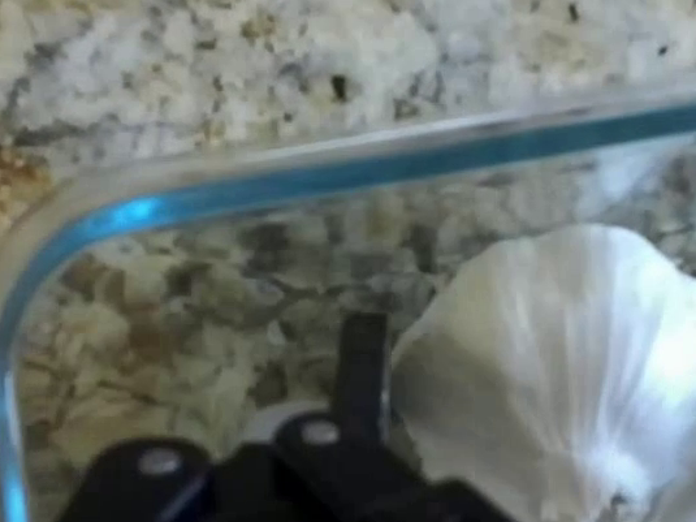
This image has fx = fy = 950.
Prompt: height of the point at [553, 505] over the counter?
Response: 46mm

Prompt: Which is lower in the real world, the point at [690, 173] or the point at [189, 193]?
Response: the point at [690, 173]

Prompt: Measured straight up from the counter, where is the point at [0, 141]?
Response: 0mm

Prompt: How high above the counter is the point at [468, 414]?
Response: 38mm

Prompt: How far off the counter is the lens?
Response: 188mm

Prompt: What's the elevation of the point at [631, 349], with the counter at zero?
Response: 43mm

